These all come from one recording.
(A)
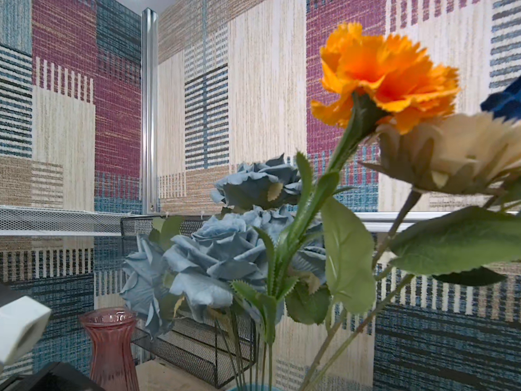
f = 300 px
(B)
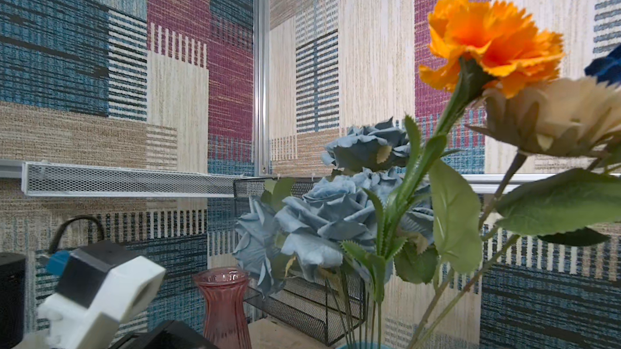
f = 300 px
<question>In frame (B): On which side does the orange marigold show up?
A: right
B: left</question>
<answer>A</answer>
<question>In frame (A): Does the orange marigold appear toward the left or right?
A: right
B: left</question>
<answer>A</answer>
